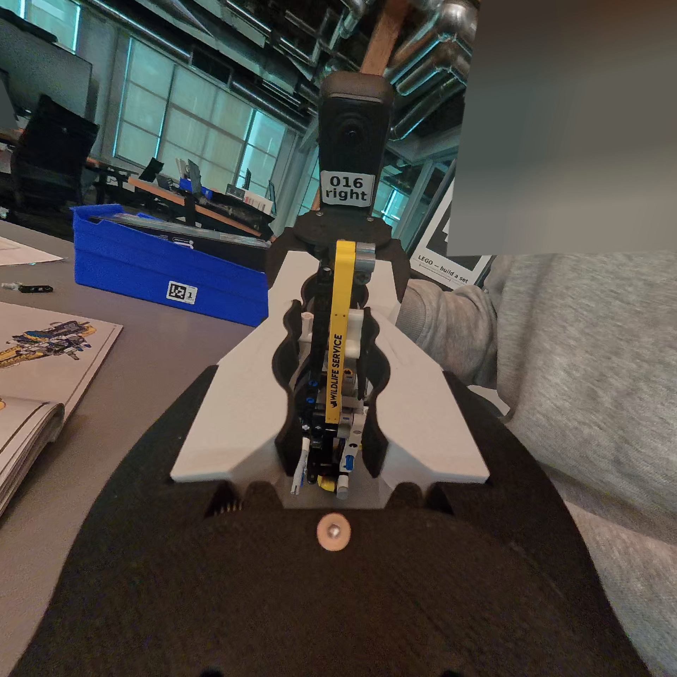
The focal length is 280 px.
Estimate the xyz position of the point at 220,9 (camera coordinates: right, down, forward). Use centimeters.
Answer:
(-138.5, -386.6, 333.6)

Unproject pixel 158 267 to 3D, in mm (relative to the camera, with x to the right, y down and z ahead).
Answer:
(-269, -106, 424)

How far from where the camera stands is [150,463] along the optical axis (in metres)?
0.065

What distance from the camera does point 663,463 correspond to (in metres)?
0.171

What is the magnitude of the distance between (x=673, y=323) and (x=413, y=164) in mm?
4801

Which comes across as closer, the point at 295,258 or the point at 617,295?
the point at 295,258

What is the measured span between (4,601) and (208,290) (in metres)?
0.398

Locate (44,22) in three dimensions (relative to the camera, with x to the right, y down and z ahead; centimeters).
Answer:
(-471.8, -507.4, 455.4)

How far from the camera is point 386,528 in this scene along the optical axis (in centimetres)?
5.1

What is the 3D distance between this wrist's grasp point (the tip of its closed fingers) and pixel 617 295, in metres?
0.222

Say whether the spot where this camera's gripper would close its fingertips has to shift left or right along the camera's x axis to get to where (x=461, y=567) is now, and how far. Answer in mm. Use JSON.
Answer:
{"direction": "right", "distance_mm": 20}

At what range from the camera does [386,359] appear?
9.9 cm

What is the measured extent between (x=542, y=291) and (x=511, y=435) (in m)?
0.259

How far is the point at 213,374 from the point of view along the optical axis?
9.1cm

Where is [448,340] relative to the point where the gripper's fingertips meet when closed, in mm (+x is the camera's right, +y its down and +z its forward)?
(137, 17, 201)

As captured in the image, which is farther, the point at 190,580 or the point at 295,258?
the point at 295,258

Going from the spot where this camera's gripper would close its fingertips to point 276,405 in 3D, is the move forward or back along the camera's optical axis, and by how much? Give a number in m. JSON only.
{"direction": "back", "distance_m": 0.073}

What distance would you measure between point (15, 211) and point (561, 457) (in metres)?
2.789

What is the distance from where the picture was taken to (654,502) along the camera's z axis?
0.585 feet

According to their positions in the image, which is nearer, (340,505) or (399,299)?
(399,299)

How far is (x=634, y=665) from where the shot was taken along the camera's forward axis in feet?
0.131

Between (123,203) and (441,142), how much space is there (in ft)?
12.614

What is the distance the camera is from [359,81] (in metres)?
0.161

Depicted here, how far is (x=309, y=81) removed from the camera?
14.243ft

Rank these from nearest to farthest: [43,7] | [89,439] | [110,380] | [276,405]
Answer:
[276,405], [89,439], [110,380], [43,7]

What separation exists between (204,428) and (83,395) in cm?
23.8

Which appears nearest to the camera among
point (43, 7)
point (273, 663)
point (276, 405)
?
point (273, 663)
